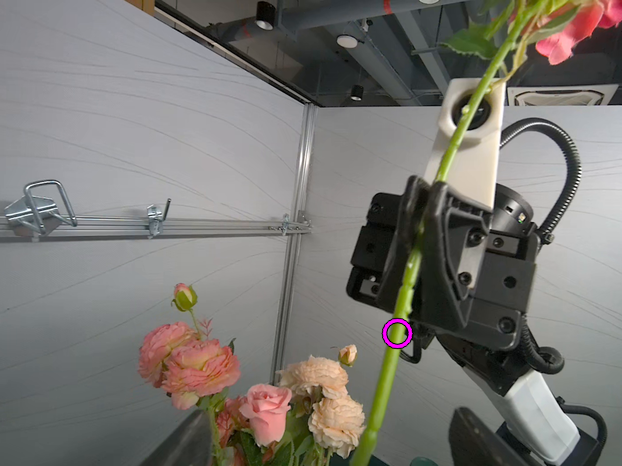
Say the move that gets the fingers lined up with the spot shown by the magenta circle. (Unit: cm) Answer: right 2.9 centimeters, then up 0.3 centimeters
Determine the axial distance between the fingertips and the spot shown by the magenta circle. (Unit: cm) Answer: 4.0 centimeters
